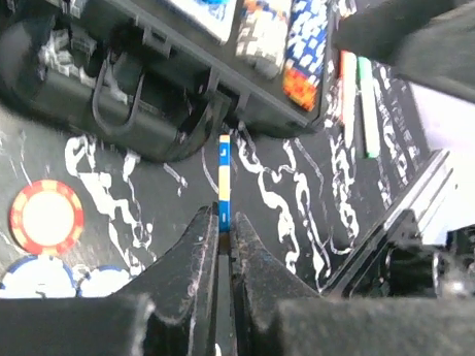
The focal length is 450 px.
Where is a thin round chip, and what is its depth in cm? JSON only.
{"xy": [45, 209], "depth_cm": 23.9}
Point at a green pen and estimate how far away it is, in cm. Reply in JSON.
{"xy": [367, 81], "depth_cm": 53.4}
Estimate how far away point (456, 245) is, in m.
0.446
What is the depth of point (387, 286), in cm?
49.8
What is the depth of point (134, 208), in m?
0.282
